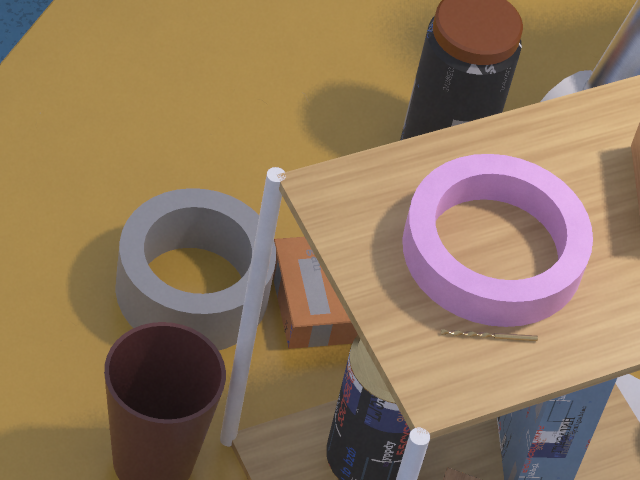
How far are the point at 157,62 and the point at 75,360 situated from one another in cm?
28.7

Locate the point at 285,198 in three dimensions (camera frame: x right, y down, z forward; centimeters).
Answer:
(-2.0, -2.4, 126.8)

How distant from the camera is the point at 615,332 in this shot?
1.235 meters

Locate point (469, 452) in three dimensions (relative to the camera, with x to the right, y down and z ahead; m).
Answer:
(0.103, 0.146, 1.509)

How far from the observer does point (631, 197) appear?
129.7 cm

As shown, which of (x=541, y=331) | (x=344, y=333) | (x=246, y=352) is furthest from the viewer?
(x=344, y=333)

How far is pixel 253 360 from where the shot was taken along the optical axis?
154.1 centimetres

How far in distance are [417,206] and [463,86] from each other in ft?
1.126

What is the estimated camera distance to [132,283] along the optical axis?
4.954 feet

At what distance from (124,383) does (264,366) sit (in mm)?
134

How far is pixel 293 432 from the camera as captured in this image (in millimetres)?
1500

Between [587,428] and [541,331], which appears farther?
[587,428]

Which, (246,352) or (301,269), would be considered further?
(301,269)

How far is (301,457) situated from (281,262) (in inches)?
5.94

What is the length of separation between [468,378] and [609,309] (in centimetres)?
10.0

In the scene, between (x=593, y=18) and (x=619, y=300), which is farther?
(x=593, y=18)

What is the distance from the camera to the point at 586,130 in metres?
1.325

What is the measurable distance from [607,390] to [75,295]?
0.400 metres

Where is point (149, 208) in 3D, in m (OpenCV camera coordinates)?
(-0.121, -0.022, 1.550)

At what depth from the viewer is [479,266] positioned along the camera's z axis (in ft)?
4.103

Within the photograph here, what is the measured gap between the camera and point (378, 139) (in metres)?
1.681

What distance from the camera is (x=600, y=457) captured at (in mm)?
1521

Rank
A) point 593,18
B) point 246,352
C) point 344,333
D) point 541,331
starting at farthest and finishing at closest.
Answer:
1. point 593,18
2. point 344,333
3. point 246,352
4. point 541,331
